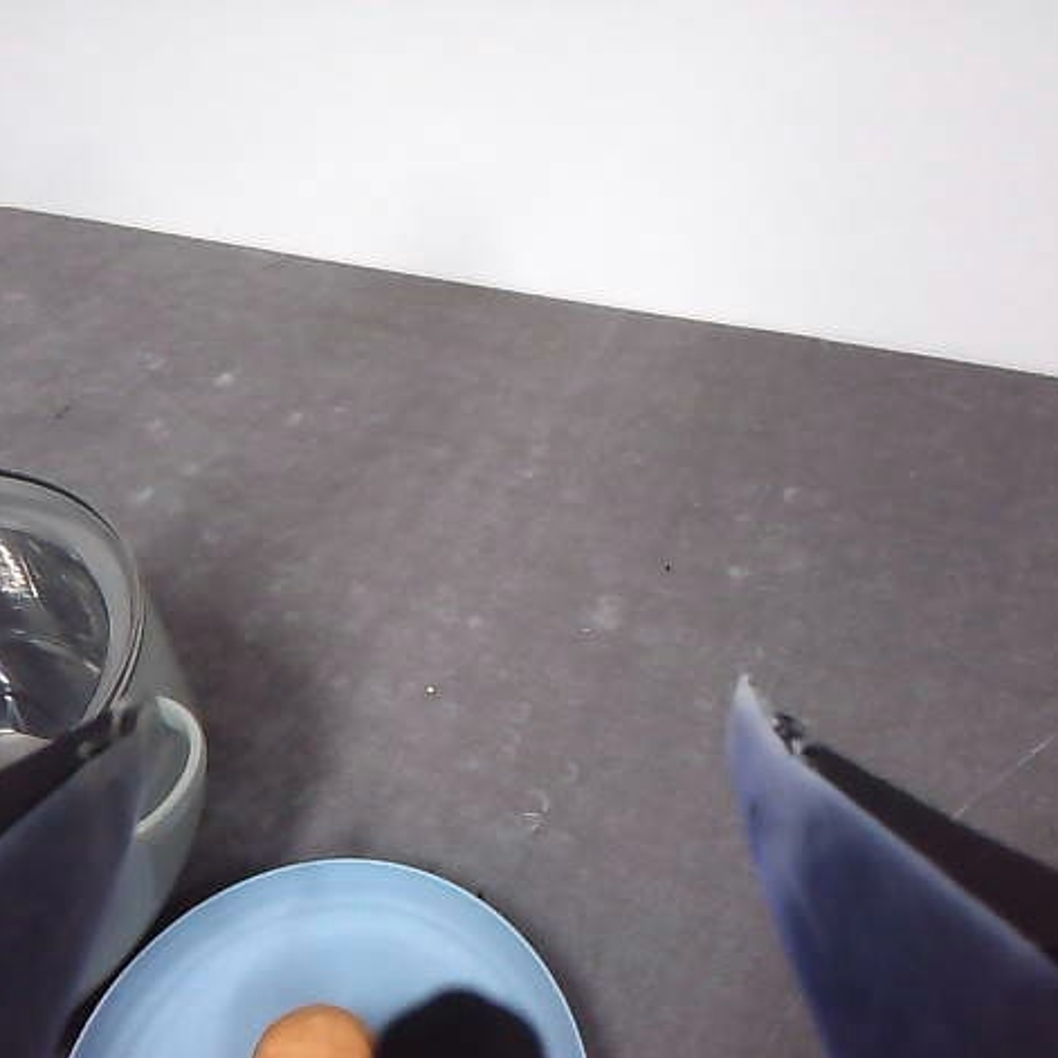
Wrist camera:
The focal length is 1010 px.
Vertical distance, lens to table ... 424 mm.
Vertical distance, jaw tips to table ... 315 mm.
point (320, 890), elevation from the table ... 15 mm.
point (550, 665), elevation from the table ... 0 mm.
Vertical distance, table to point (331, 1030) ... 56 mm.
